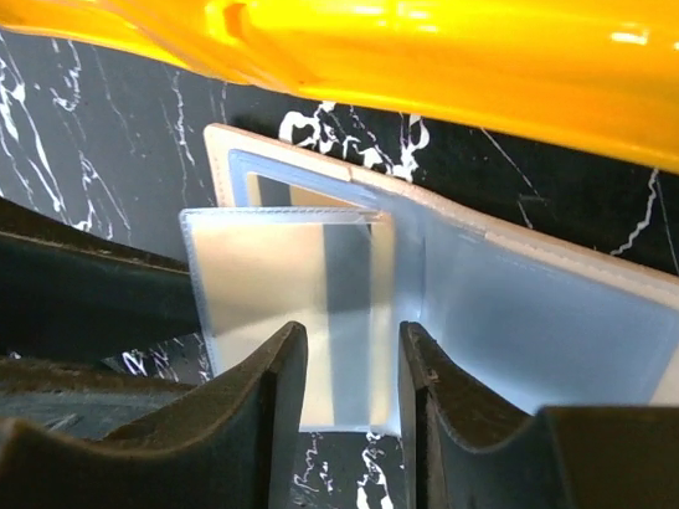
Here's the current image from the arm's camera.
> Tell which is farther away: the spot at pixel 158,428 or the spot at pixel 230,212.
spot at pixel 230,212
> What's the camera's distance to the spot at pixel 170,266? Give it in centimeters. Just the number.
15.7
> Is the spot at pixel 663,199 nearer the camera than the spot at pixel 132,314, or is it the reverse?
spot at pixel 663,199
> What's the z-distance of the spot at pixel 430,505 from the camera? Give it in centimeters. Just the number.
8.5
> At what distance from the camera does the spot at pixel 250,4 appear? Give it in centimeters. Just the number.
8.6
